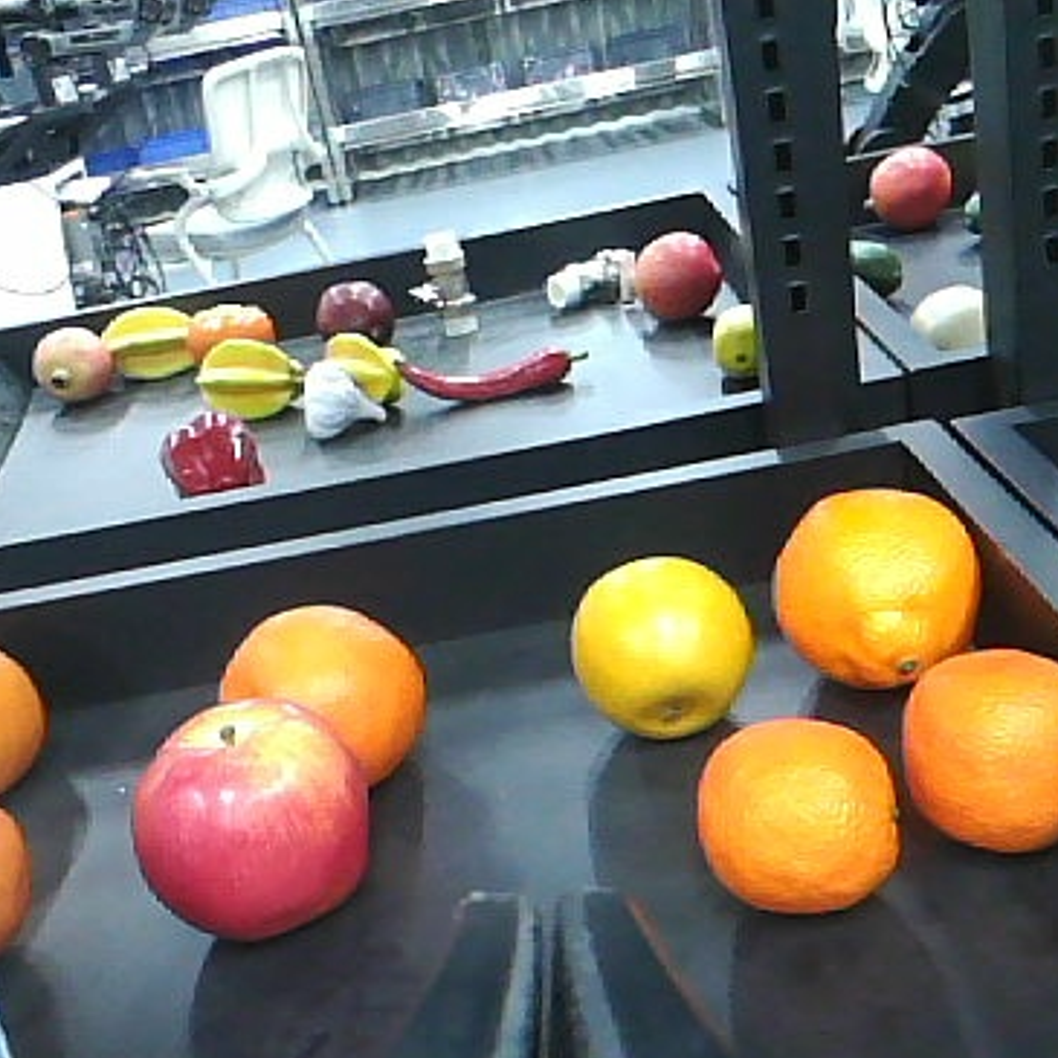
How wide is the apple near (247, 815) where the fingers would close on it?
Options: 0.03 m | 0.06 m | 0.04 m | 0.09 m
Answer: 0.09 m
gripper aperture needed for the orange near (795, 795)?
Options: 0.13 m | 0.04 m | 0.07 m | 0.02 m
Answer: 0.07 m
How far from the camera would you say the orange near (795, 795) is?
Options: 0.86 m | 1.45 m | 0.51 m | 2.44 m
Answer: 0.51 m
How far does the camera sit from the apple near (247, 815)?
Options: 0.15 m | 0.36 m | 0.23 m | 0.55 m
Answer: 0.55 m
